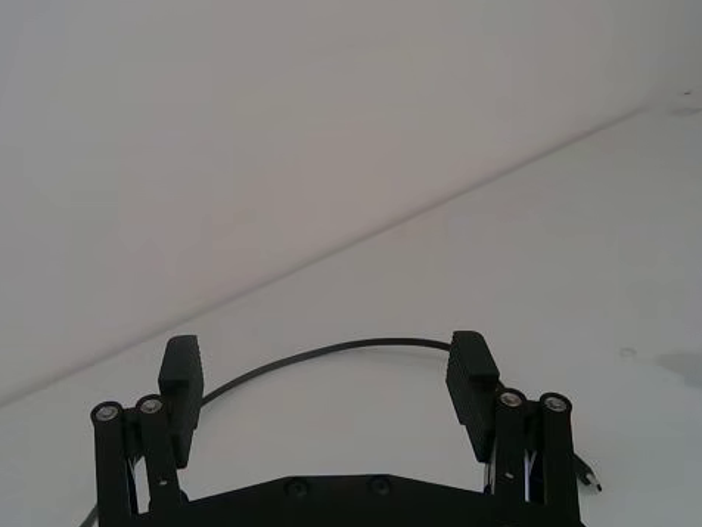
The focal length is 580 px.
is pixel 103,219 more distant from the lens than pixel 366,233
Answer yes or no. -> No
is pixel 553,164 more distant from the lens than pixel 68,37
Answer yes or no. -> Yes
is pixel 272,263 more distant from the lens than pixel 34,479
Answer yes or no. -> Yes
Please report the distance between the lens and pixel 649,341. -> Approximately 36.3 cm
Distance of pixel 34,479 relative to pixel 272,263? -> Approximately 25.8 cm
